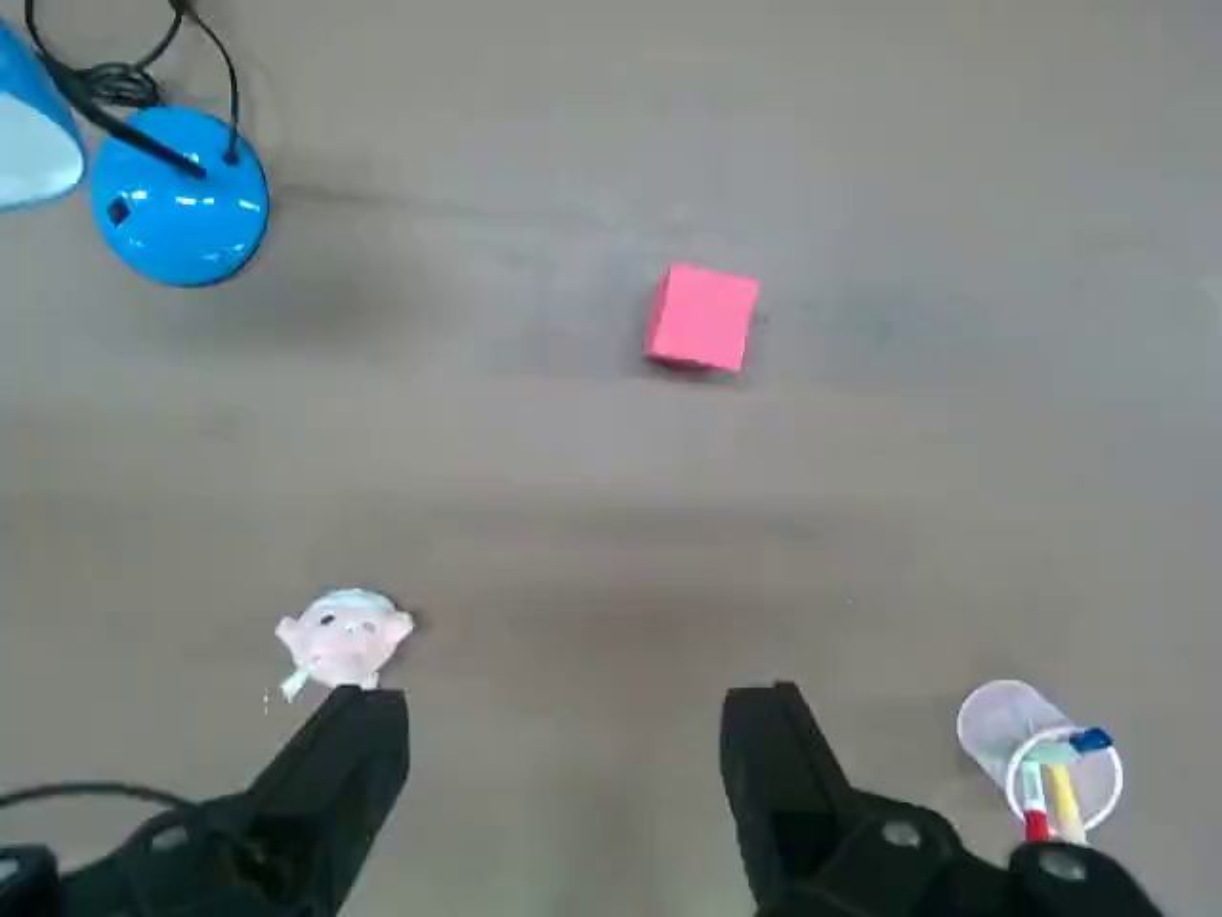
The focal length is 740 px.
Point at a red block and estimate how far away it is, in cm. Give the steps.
Location: (701, 319)
Edge pixels: (692, 364), (711, 269)
Apparent size = sqrt((711 - 692)**2 + (364 - 269)**2) = 97 px
Real size ~ 6.4 cm
Distance = focal length * real size / apparent size = 740 * 6.4 / 97 = 48.8 cm
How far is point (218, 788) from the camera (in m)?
0.668
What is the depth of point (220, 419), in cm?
62.6
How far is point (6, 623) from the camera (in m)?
0.647
